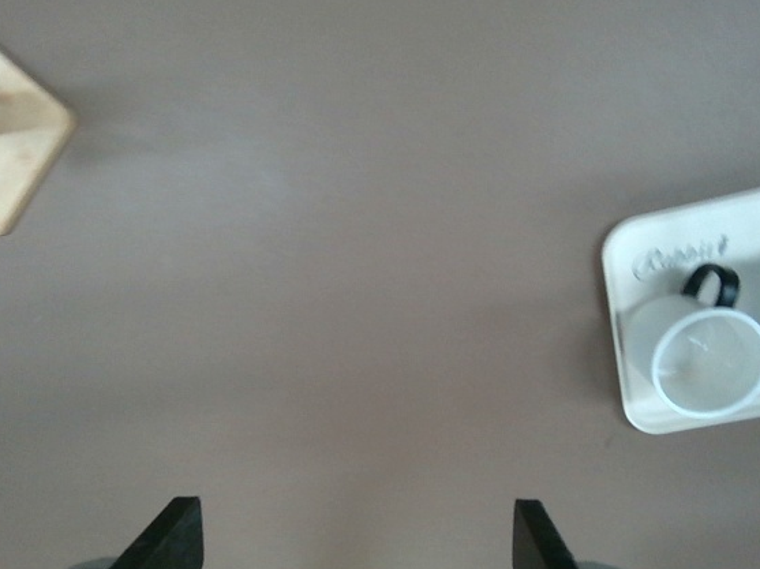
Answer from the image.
The fingertips will meet the handle at (730, 284) after a gripper-frame move of 31.0 cm to the right, 7.4 cm up and 30.8 cm forward.
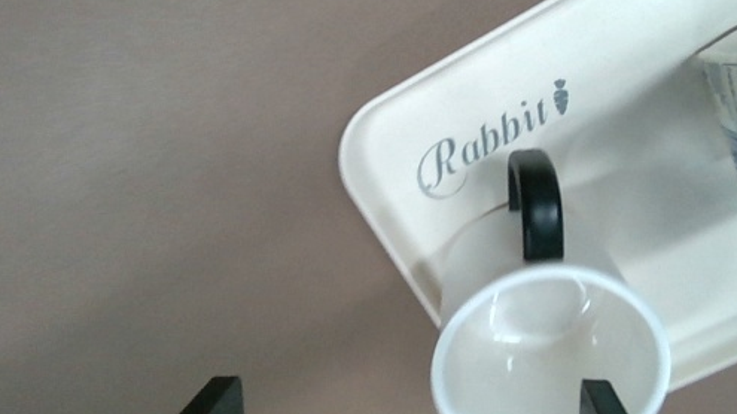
The fingertips will meet the handle after a gripper-frame move of 4.3 cm to the right, 6.2 cm up and 6.1 cm forward.
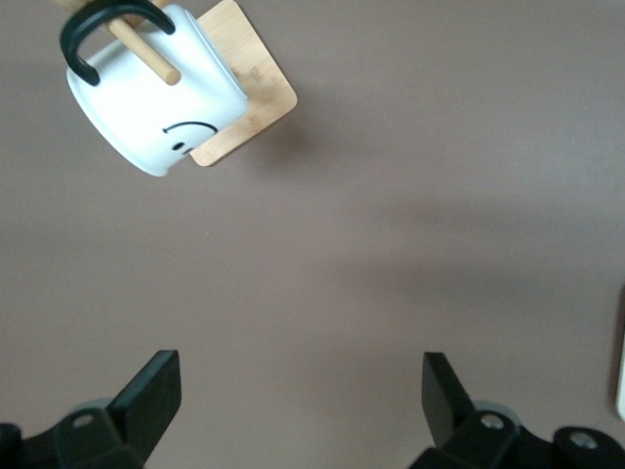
The fingertips will meet the cup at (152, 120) after a gripper-frame move of 10.1 cm to the left, 11.5 cm up and 10.6 cm forward.
